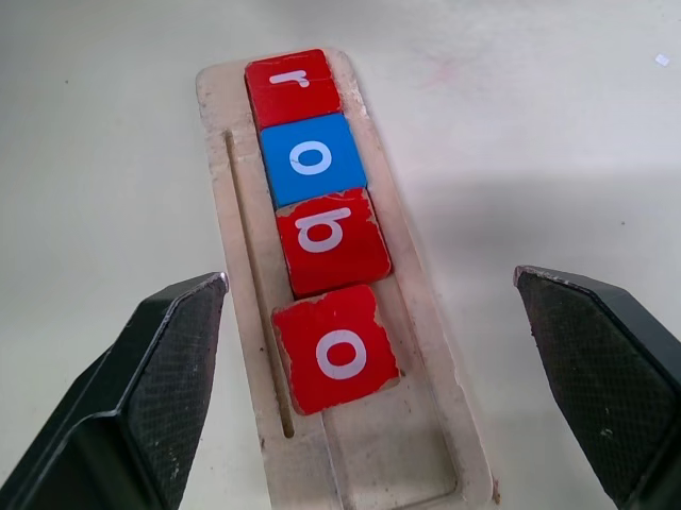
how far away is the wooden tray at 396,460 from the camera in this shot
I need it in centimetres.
approximately 11.3 cm
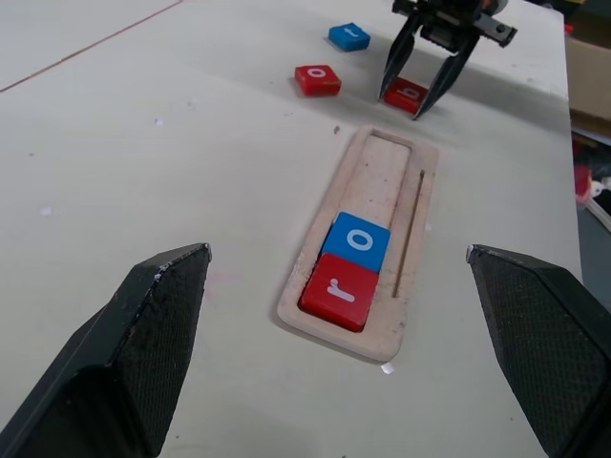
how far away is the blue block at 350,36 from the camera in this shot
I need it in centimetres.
approximately 34.8 cm
